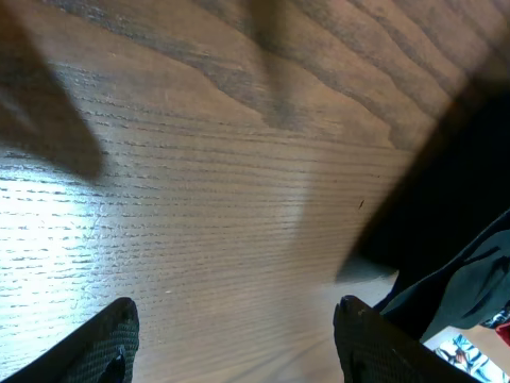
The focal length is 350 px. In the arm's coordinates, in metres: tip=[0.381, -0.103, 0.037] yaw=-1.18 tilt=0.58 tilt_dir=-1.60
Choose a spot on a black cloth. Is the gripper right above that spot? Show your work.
Black cloth: at (474, 235)
Spot straight below the gripper: (168, 212)
Gap right in the picture: about 0.152 m
Gap up in the picture: about -0.049 m
Picture right, in the arm's axes = (cos(yaw), sin(yaw)) = (cos(-1.18), sin(-1.18)) = (0.381, -0.925)
Picture up, in the arm's axes = (-sin(yaw), cos(yaw)) = (0.925, 0.381)
Move = gap right * picture right + gap up * picture up = 0.152 * (0.381, -0.925) + (-0.049) * (0.925, 0.381) = (0.013, -0.159) m
New position = tip + move = (0.381, -0.103) + (0.013, -0.159) = (0.394, -0.262) m
Distance to move = sqrt(0.013^2 + (-0.159)^2) = 0.160 m
Lined up (within 0.02 m)? 0.160 >= 0.02, so no
